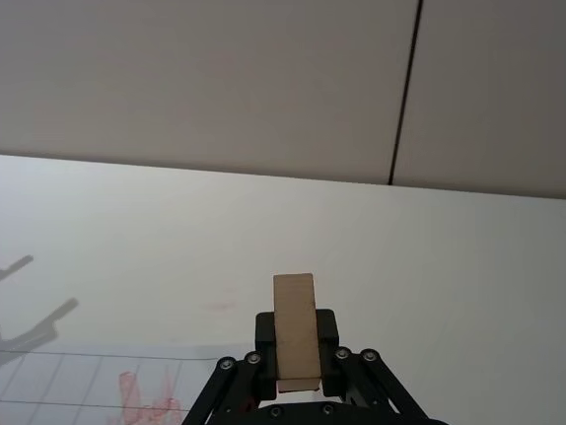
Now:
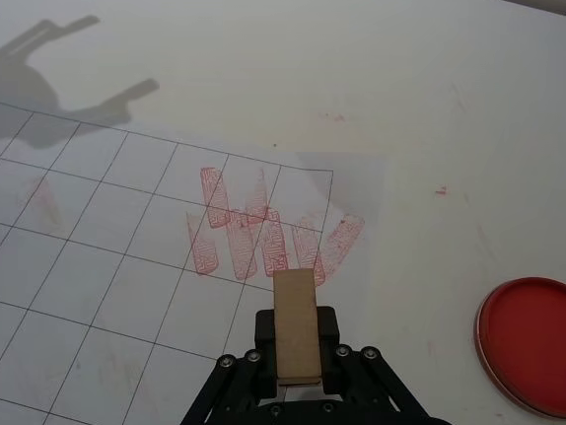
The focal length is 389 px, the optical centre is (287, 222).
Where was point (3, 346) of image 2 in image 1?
out of view
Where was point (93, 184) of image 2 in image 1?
[33, 406]
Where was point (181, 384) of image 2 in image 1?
out of view
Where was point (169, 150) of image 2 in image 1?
[94, 365]
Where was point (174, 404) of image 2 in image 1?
out of view
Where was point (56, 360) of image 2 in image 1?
out of view
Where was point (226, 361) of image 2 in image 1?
on the gripper
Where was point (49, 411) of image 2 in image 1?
out of view
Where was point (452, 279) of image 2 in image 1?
hidden
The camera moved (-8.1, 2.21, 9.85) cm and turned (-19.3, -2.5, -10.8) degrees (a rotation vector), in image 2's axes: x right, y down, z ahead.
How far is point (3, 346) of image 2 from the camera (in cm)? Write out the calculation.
In image 1: out of view, so can't triangulate
Depth by eye ≈ 20.9 cm
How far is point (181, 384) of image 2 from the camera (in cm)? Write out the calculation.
In image 1: out of view, so can't triangulate
Depth by eye ≈ 20.4 cm
